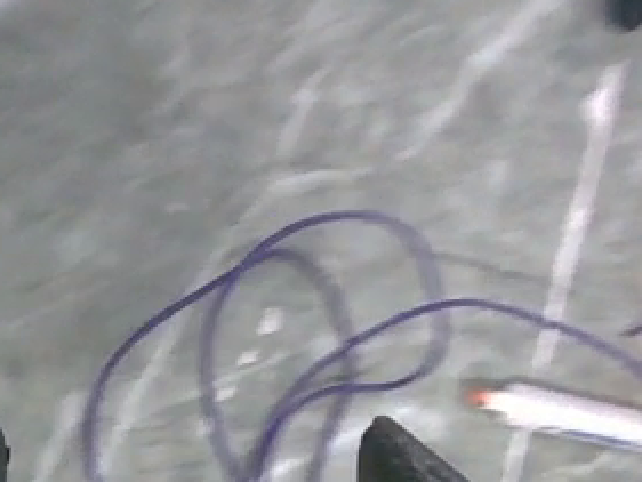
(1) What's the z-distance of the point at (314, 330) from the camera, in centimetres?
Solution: 25.9 cm.
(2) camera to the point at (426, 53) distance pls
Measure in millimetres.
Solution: 277 mm.
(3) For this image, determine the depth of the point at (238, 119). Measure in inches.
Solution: 9.5 in.
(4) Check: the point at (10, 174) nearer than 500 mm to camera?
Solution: Yes.
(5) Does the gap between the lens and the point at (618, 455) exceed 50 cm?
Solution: No.
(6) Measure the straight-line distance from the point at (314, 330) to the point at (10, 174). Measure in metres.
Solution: 0.090 m.
